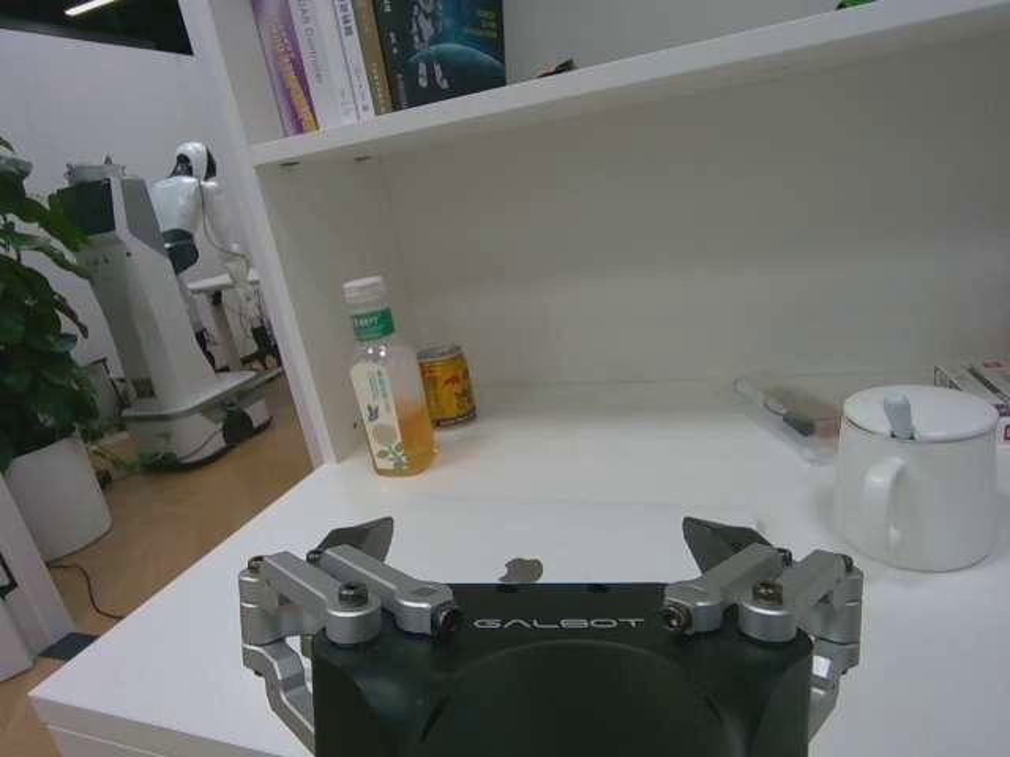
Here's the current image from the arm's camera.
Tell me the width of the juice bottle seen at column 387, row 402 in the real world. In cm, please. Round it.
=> 7 centimeters
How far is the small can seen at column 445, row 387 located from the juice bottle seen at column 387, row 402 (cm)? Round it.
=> Best guess: 12 centimeters.
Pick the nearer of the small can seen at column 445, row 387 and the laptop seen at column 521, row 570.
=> That would be the laptop.
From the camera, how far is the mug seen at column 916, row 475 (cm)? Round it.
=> Approximately 37 centimeters.
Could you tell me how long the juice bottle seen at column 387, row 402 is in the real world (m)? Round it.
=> Approximately 0.20 meters.
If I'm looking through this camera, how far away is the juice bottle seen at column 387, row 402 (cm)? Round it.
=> I'd say 62 centimeters.
